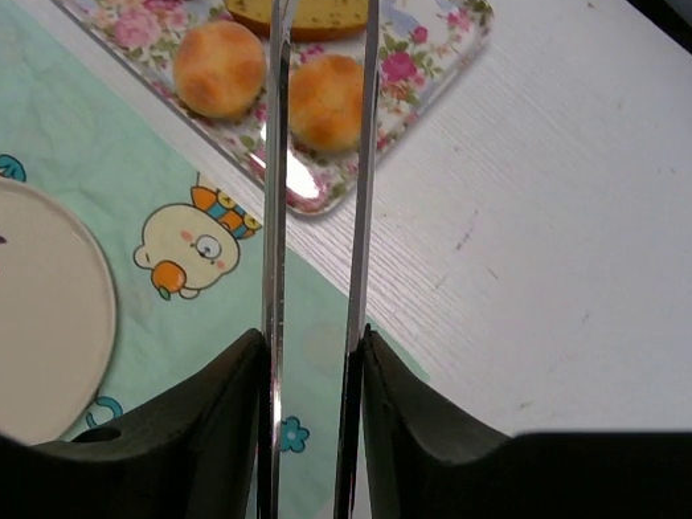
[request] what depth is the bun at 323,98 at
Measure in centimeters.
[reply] 35.3 cm.
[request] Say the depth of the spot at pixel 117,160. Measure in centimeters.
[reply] 38.3 cm.
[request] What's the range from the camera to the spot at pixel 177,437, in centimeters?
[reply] 7.1 cm.
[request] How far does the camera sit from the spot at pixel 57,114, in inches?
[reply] 15.2 in.
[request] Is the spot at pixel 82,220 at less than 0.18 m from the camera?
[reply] No.
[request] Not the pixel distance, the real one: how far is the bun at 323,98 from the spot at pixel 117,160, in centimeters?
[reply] 16.1 cm.
